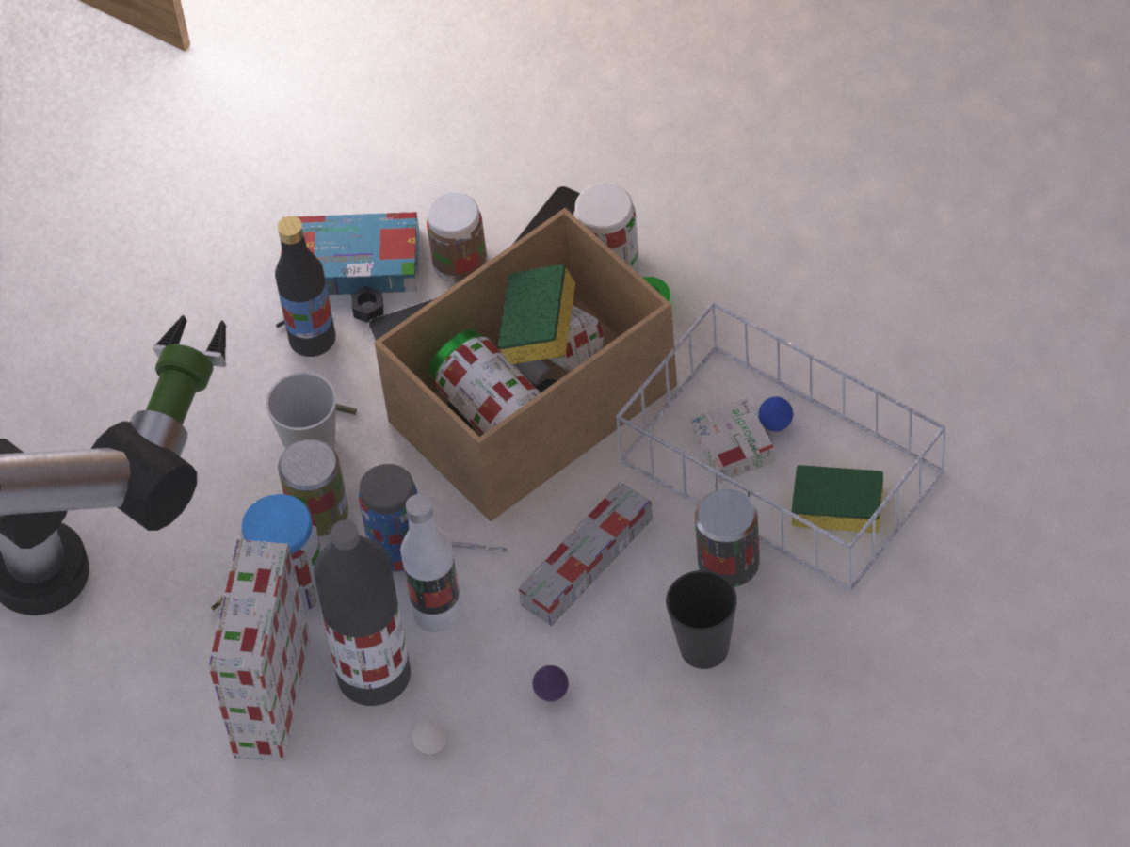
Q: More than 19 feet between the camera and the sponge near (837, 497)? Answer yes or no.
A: No
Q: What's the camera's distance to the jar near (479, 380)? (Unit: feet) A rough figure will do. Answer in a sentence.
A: The jar near (479, 380) is at a depth of 15 feet.
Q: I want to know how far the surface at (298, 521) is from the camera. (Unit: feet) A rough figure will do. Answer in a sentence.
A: The z-distance from the camera to the surface at (298, 521) is 15 feet.
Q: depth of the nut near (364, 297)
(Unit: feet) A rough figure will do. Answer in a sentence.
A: Measured from the camera, the nut near (364, 297) is 16 feet away.
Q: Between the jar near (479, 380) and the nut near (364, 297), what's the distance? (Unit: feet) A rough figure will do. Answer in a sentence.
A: The 3D distance between the jar near (479, 380) and the nut near (364, 297) comes to 1 foot.
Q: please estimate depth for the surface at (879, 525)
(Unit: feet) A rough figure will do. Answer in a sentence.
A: Along the camera's viewing axis, the surface at (879, 525) is 15 feet out.
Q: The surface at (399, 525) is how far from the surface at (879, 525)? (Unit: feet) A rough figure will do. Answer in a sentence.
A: The distance separating the surface at (879, 525) and the surface at (399, 525) is roughly 2 feet.
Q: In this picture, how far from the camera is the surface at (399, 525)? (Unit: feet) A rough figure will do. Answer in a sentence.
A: The estimated depth of the surface at (399, 525) from the camera is 15 feet.
